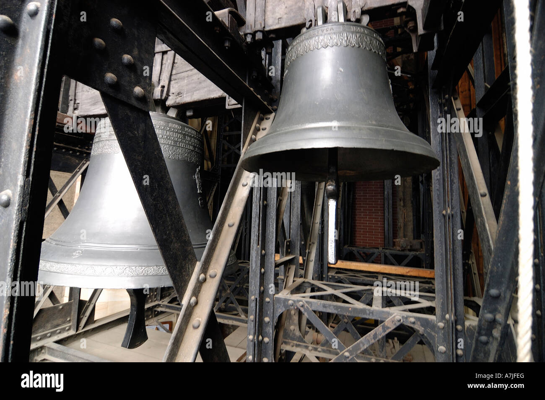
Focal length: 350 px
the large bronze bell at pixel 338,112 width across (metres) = 0.98
